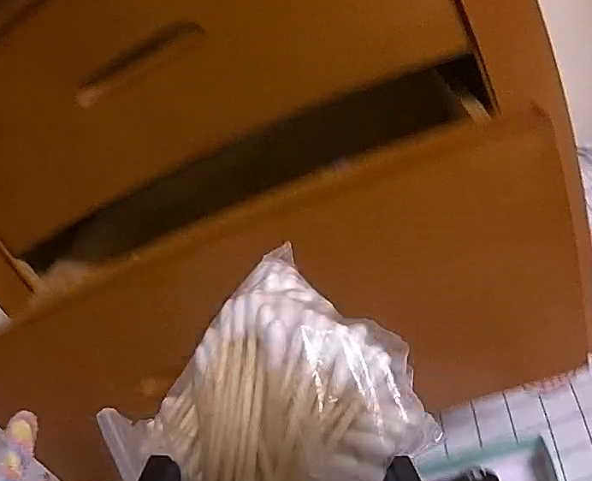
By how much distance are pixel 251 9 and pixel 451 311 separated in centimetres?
19.9

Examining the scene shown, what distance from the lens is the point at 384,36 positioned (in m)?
0.29

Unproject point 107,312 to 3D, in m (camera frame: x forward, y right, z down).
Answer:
(0.250, -0.094, 0.034)

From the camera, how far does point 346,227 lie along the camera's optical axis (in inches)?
8.57

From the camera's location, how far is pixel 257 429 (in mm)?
111

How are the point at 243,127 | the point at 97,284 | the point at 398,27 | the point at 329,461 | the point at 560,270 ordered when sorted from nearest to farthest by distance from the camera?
the point at 329,461
the point at 560,270
the point at 97,284
the point at 398,27
the point at 243,127

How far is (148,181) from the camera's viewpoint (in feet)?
1.14

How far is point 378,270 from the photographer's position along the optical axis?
0.23 metres

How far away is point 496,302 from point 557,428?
19.7cm

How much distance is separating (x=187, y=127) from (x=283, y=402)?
0.25 meters

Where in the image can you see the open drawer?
(307, 258)

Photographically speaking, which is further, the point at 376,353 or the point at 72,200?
the point at 72,200

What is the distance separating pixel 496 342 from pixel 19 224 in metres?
0.34

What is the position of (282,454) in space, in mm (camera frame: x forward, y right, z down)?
(107, -3, 46)

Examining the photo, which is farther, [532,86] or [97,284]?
[532,86]

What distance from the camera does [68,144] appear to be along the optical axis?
0.33 metres

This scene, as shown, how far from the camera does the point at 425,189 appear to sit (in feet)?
0.68

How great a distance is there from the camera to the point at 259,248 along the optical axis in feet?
0.74
